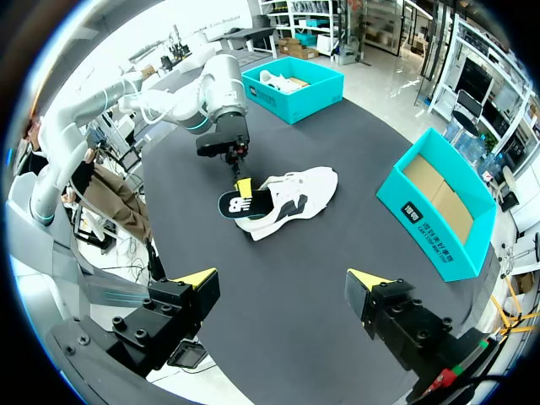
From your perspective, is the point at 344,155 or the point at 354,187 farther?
the point at 344,155

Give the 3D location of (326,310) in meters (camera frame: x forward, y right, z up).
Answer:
(0.366, 0.104, -0.246)

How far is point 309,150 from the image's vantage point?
22.01 inches

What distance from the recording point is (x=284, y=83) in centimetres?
60.6

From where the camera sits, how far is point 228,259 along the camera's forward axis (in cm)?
44.9

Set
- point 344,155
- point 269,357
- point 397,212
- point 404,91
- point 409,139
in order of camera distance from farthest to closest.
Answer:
point 404,91 > point 409,139 > point 344,155 > point 397,212 > point 269,357

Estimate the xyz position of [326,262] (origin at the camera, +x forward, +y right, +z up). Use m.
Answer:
(0.414, 0.105, -0.136)

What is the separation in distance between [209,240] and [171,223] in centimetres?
17.9

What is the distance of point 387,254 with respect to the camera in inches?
15.62

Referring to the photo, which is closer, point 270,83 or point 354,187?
point 354,187

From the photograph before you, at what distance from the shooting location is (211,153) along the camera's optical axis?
0.338 m

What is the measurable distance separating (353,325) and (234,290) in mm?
315

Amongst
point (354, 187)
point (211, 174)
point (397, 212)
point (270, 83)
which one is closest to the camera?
point (397, 212)

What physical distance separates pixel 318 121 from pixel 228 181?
1.330 ft

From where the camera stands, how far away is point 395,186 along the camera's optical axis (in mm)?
376

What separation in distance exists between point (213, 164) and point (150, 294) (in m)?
0.602

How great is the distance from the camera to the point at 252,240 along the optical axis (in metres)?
0.462

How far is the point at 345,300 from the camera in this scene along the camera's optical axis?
0.369m

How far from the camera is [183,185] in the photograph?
578 millimetres

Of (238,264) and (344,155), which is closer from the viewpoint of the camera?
(238,264)

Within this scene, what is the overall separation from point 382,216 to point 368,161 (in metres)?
0.189

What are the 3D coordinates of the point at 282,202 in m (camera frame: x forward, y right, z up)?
(0.395, -0.003, 0.012)

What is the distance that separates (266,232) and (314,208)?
0.136 m
